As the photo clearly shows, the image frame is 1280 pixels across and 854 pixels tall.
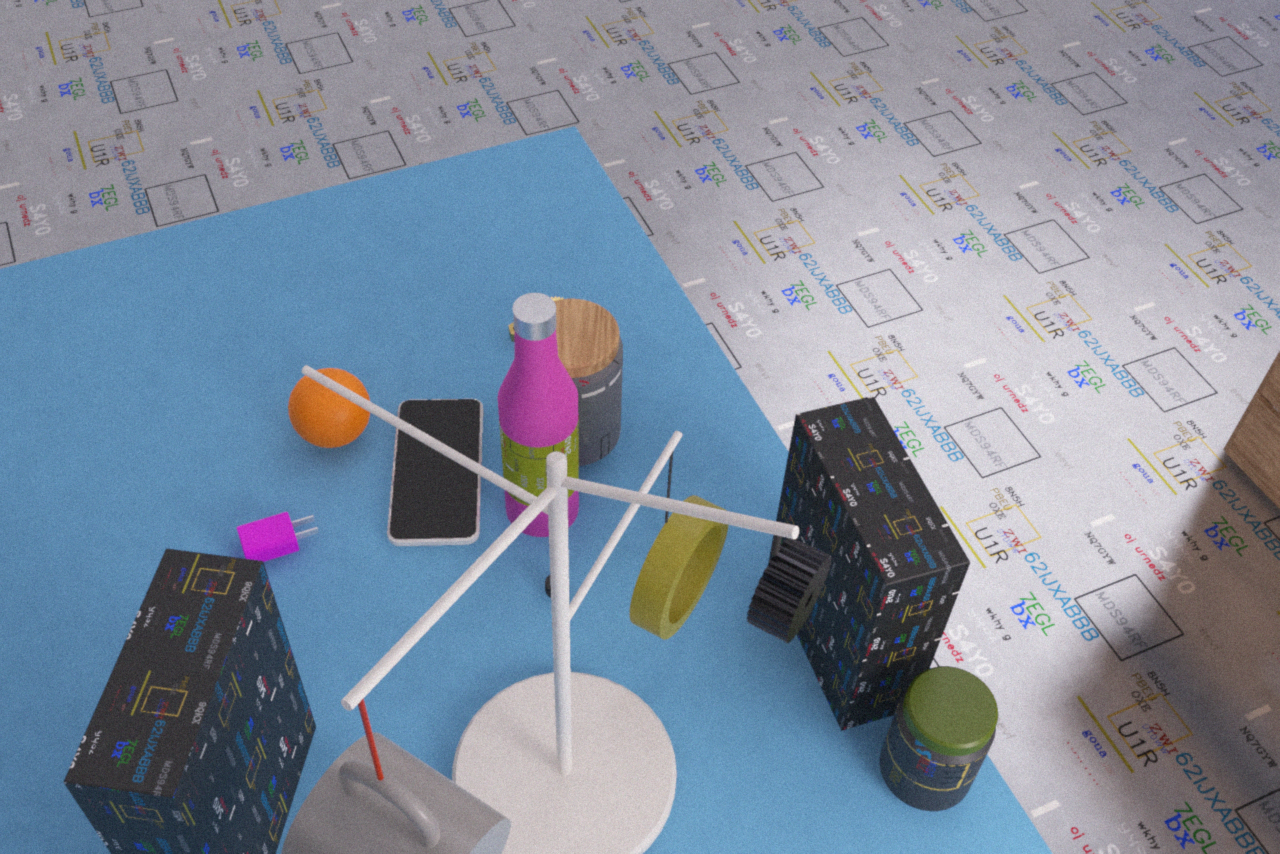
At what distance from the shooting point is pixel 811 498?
3.074ft

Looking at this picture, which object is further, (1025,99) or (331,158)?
(1025,99)

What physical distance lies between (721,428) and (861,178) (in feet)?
5.60

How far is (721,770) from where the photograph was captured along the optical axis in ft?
3.17

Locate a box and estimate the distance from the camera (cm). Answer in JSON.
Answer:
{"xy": [873, 556], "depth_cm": 85.4}

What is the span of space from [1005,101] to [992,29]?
0.900 ft

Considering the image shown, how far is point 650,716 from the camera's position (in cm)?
97.6

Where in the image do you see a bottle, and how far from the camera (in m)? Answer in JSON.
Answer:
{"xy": [537, 411], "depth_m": 0.980}

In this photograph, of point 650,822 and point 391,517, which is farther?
point 391,517

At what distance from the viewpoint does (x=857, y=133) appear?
2.85m

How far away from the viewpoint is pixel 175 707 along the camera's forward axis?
2.460 ft

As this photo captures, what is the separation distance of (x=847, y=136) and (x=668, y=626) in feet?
6.87

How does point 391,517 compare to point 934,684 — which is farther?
point 391,517

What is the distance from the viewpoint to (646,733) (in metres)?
0.97

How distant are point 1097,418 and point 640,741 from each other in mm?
1623

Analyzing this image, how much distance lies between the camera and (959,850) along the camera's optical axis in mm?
933

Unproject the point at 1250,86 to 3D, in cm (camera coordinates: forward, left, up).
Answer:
(300.4, -136.0, 75.8)

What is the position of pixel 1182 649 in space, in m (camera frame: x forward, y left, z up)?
(2.059, -0.828, -0.340)

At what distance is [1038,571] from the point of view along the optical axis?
2.14m
